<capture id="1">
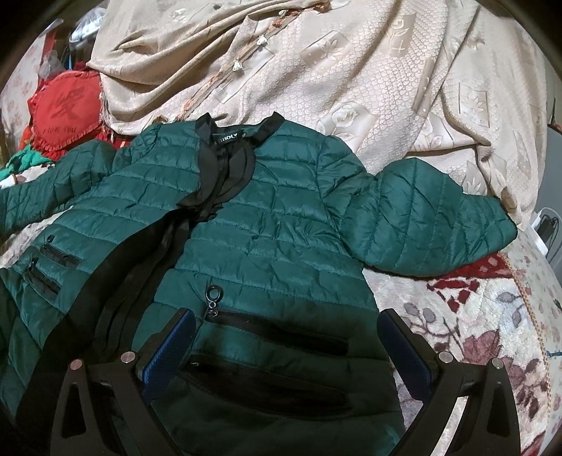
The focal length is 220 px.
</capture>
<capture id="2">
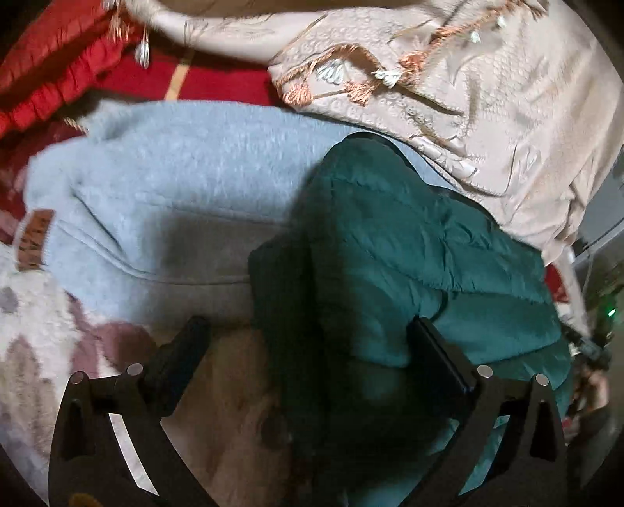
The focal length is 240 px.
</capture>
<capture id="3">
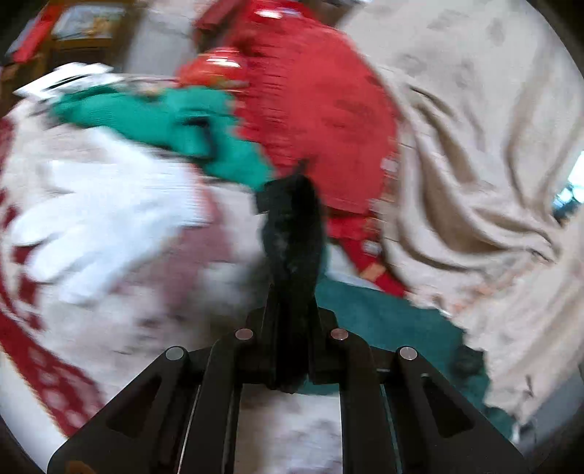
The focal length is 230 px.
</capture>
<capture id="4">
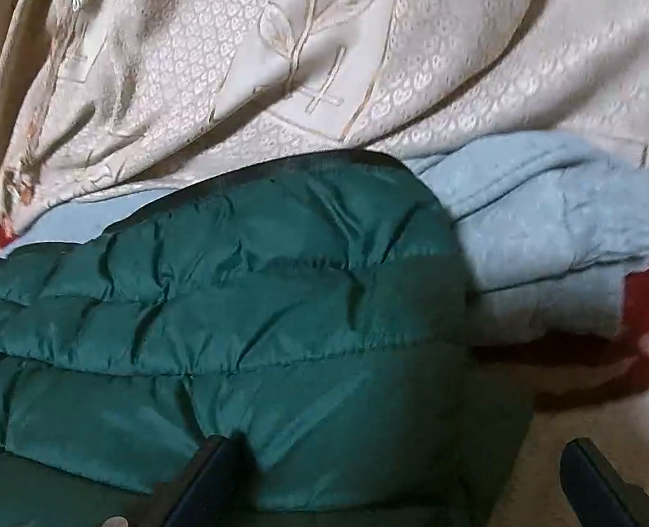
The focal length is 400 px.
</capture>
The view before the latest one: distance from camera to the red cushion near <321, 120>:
11 inches
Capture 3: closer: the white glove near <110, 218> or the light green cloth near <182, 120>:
the white glove
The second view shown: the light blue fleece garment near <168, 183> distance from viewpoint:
5 inches
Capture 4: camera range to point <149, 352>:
6 inches
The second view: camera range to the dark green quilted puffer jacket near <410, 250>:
4 inches
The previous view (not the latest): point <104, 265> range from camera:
5 inches
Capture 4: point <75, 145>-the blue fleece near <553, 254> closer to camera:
the blue fleece near <553, 254>
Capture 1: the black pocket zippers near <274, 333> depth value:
6 inches
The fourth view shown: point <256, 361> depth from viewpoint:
5 inches
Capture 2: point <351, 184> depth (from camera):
5 inches
